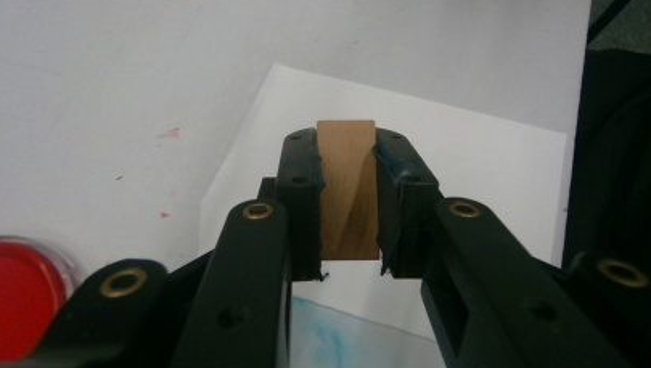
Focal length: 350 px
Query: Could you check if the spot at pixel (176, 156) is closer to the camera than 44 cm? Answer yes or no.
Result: yes
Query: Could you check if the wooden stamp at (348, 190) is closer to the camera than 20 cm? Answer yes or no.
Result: yes
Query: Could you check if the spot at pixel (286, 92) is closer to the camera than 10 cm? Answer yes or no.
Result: no
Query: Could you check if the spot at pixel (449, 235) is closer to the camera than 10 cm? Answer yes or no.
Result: yes
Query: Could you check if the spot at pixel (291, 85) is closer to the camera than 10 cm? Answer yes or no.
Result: no
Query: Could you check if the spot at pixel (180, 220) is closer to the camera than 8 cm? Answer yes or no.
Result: no
